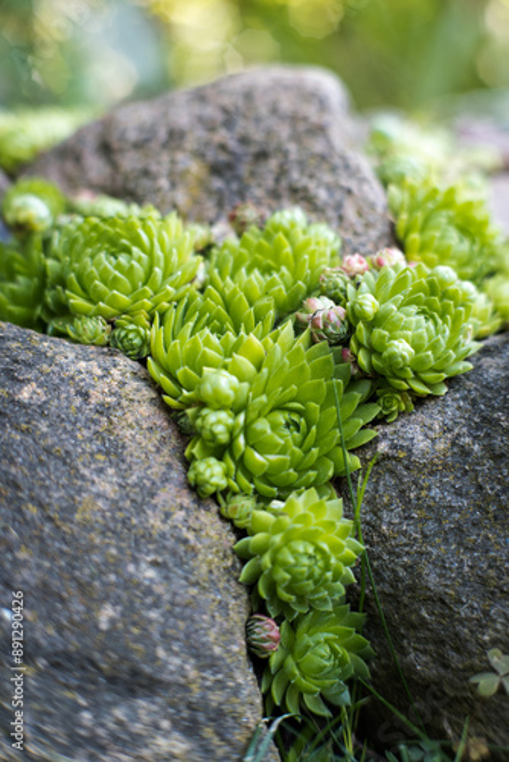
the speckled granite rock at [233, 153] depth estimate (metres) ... 0.41
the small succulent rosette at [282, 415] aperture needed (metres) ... 0.07
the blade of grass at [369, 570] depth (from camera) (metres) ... 0.28
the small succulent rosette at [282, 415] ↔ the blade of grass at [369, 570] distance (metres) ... 0.06
